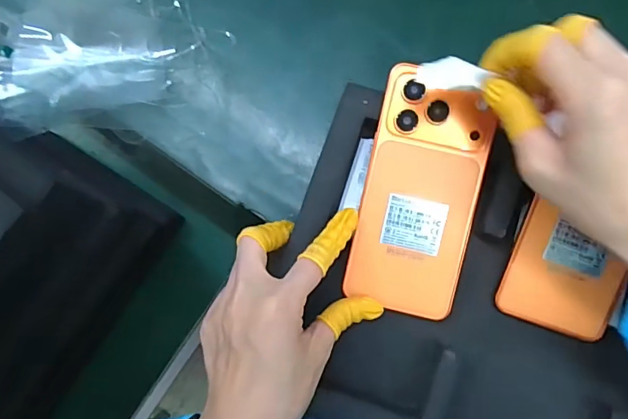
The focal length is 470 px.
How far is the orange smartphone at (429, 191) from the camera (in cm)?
31.5
